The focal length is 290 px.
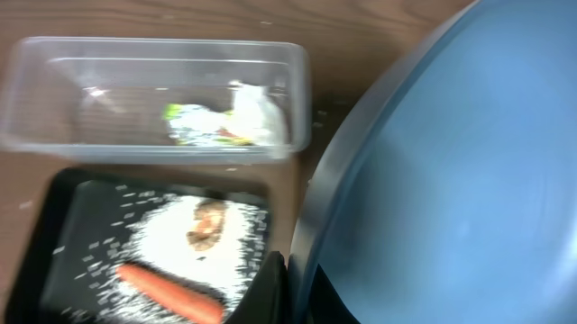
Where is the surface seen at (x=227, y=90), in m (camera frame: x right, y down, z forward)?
(-0.091, -0.104, 0.421)

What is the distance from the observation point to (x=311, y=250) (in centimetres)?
6.7

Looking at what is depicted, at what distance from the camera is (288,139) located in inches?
15.43

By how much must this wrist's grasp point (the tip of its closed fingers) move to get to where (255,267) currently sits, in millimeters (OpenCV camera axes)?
(-44, 99, 273)

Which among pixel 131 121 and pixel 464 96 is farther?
pixel 131 121

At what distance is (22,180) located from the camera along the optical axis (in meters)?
0.378

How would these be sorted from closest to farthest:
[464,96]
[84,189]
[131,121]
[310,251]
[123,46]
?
[310,251] → [464,96] → [123,46] → [84,189] → [131,121]

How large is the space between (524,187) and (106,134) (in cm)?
44.9

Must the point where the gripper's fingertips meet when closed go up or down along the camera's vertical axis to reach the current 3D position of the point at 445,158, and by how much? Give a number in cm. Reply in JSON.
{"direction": "up", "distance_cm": 3.5}

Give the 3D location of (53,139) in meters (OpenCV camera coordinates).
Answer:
(-0.317, -0.031, 0.387)

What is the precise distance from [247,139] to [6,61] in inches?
14.60

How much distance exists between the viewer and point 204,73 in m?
0.390

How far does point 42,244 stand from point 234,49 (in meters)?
0.325

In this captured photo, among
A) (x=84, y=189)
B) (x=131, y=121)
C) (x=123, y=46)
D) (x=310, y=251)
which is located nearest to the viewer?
(x=310, y=251)

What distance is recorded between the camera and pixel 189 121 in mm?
362

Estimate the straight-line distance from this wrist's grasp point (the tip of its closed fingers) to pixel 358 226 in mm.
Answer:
41

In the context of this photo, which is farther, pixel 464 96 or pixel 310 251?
pixel 464 96

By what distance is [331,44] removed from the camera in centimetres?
45.6

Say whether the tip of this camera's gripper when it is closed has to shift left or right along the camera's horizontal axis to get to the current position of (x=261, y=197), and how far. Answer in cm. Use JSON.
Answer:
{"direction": "left", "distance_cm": 3.9}

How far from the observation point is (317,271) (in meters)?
0.074

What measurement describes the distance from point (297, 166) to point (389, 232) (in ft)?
0.907

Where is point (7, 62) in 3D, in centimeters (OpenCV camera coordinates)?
(-40.6, -14.4, 41.7)

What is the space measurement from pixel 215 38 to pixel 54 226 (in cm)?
33.3

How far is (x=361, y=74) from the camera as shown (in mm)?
447

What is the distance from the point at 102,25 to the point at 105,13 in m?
0.021

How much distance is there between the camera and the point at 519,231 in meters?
0.148

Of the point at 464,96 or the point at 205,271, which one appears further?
the point at 205,271
